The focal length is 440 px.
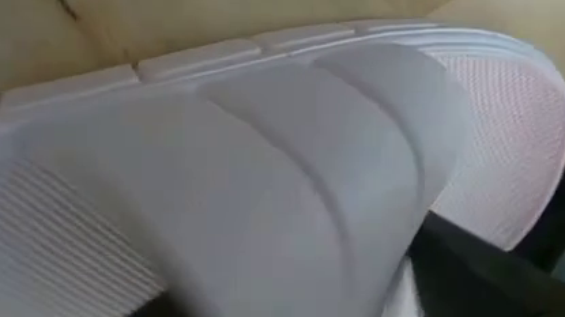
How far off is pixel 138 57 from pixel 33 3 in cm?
2.0

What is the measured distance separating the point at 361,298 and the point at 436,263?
1.8cm

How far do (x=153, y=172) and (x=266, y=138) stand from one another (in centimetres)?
2.2

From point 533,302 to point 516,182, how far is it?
79mm

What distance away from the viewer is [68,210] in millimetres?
85

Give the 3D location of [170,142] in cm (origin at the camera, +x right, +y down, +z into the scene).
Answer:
(-2.1, -0.3, 8.5)

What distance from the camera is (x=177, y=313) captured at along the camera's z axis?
0.199 feet

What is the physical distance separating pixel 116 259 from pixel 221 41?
0.049m

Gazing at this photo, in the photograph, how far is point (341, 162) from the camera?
87 mm

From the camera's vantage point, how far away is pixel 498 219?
5.33 inches

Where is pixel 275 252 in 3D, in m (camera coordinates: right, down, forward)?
(-0.001, 0.017, 0.082)

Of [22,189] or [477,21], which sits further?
[477,21]

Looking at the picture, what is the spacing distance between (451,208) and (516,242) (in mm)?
39

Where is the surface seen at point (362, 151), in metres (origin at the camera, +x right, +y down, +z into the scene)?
(0.017, -0.001, 0.090)

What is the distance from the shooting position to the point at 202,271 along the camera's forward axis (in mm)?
75

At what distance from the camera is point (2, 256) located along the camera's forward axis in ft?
0.281

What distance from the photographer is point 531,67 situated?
0.371ft

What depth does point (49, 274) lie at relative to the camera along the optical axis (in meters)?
0.089

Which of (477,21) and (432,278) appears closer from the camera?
(432,278)

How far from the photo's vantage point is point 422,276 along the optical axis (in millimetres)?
93
